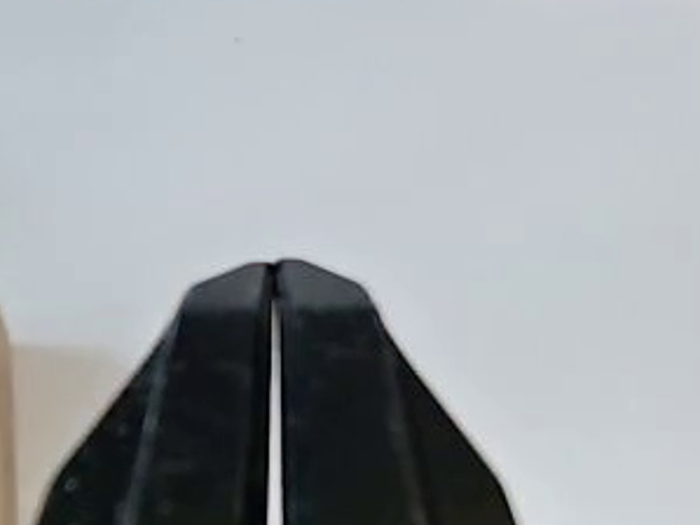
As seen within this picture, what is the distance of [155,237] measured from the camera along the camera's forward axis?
0.713 feet

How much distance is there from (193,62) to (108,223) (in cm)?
12.0

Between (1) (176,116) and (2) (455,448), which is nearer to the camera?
(2) (455,448)

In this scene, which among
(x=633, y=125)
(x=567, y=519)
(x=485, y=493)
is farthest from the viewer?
(x=633, y=125)

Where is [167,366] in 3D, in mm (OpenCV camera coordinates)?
(-19, 11, 71)

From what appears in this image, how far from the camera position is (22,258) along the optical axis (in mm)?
202

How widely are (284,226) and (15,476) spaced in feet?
0.373

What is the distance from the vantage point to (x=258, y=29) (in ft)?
1.130

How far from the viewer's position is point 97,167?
24.1 cm

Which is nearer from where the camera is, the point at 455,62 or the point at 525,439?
the point at 525,439

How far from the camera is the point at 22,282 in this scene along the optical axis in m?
0.194

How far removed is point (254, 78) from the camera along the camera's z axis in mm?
305

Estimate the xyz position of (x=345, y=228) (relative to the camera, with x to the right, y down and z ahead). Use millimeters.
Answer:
(-2, -11, 232)

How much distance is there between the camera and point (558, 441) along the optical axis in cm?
17.9

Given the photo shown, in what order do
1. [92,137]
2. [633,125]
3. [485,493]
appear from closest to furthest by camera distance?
[485,493], [92,137], [633,125]

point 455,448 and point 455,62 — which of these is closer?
point 455,448

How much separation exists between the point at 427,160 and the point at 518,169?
0.108ft

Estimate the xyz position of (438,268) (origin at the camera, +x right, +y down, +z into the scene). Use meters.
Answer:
(0.027, 0.002, 0.222)

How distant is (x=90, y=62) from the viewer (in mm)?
301

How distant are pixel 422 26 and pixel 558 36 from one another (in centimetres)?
6.6

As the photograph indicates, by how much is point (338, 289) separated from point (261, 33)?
0.923 ft

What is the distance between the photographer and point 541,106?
0.310 meters
